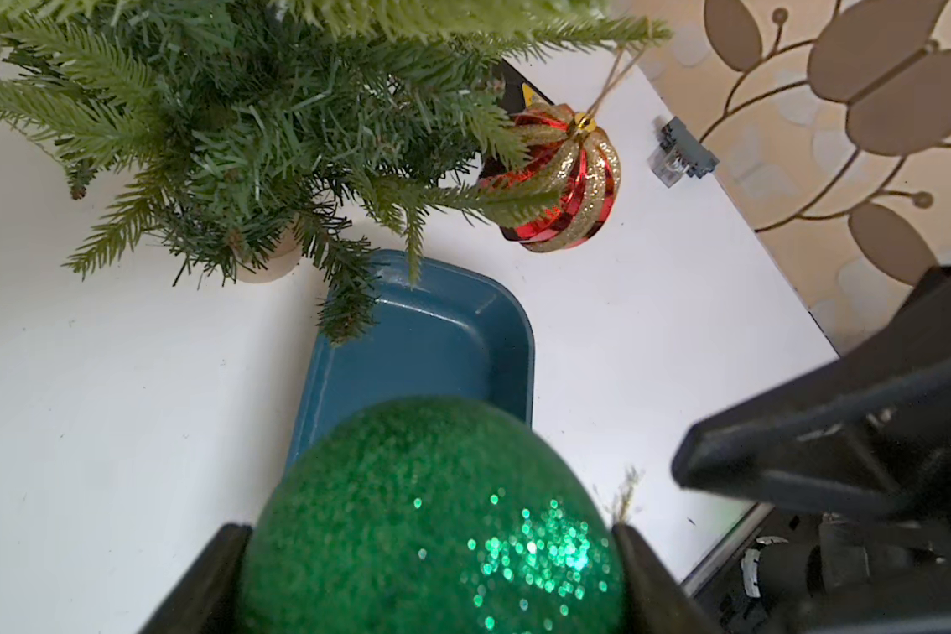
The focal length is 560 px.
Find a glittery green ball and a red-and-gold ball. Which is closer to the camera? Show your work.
Glittery green ball: pixel (428, 610), depth ≈ 6.5 cm
Red-and-gold ball: pixel (574, 160), depth ≈ 27.2 cm
Compare the depths: 6.5 < 27.2
Closer to the camera: glittery green ball
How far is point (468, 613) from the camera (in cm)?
6.5
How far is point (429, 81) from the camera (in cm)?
22.2
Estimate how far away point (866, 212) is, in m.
0.613
